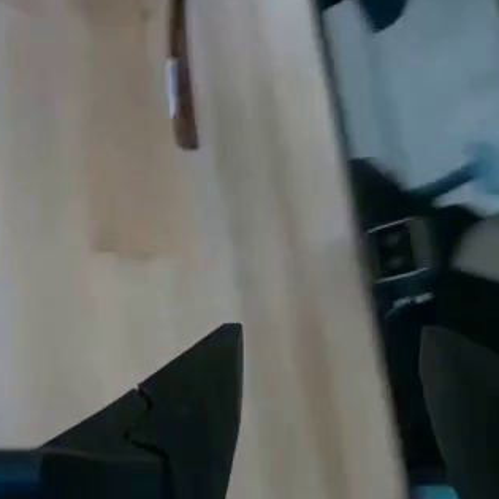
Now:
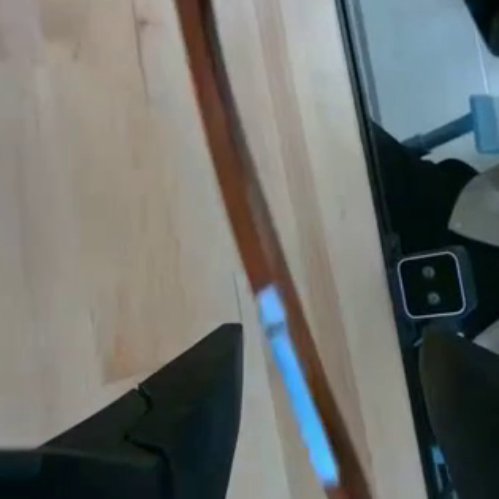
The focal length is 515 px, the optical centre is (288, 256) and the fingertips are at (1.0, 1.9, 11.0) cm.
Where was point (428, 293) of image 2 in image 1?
[392, 258]
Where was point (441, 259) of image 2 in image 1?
[401, 227]
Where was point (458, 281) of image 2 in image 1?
[412, 241]
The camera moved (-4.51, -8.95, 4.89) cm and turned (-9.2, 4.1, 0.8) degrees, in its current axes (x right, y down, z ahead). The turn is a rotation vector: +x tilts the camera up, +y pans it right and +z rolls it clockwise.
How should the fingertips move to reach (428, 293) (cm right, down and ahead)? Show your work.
Match in image 1: (392, 258)
Lens distortion: small
With the camera's turn undone = (392, 258) rotated by (9.2, -4.1, -0.8) degrees = (355, 174)
Parallax in y = 174 - 293 = -119 px
Pixels from centre = 174 - 256 = -82 px
Depth = (focal length * move down - pixels from centre * move ahead) / parallax = (515 * (-8.95) - (-82) * 4.89) / (-119) = (-4609.25 - (-400.98)) / (-119) = -4208.27 / (-119) = 35.4 cm
Right of the camera = (x - centre x) * depth / focal length = (428 - 288) * 35.4 / 515 = 9.6 cm
Down from the camera = (y - centre y) * depth / focal length = (293 - 256) * 35.4 / 515 = 2.5 cm
From the fingertips = (right, down, depth) - fingertips = (9.6, 2.5, 35.4) - (1.0, 1.9, 11.0) = (8.6, 0.6, 24.4) cm
Would the fingertips close on that exact spot? no
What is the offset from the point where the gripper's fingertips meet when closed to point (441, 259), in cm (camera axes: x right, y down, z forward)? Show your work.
Match in image 1: (401, 227)
Lens distortion: small
With the camera's turn undone = (401, 227) rotated by (9.2, -4.1, -0.8) degrees = (364, 142)
Parallax in y = 142 - 259 = -117 px
Pixels from centre = 142 - 256 = -114 px
Depth = (focal length * move down - pixels from centre * move ahead) / parallax = (515 * (-8.95) - (-114) * 4.89) / (-117) = (-4609.25 - (-557.46)) / (-117) = -4051.79 / (-117) = 34.6 cm
Right of the camera = (x - centre x) * depth / focal length = (441 - 288) * 34.6 / 515 = 10.3 cm
Down from the camera = (y - centre y) * depth / focal length = (259 - 256) * 34.6 / 515 = 0.2 cm
From the fingertips = (right, down, depth) - fingertips = (10.3, 0.2, 34.6) - (1.0, 1.9, 11.0) = (9.3, -1.7, 23.6) cm
Would the fingertips close on that exact spot? no
